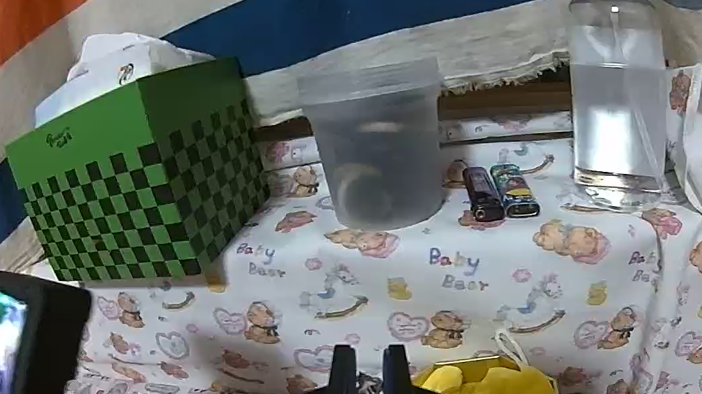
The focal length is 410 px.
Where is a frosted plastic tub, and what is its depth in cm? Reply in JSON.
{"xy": [372, 118], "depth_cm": 23.3}
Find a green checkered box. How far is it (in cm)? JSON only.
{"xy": [138, 184], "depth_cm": 22.7}
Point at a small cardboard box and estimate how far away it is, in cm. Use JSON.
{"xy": [473, 368], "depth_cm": 28.4}
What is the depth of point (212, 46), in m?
0.295
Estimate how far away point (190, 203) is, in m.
0.246
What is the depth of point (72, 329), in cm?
13.6
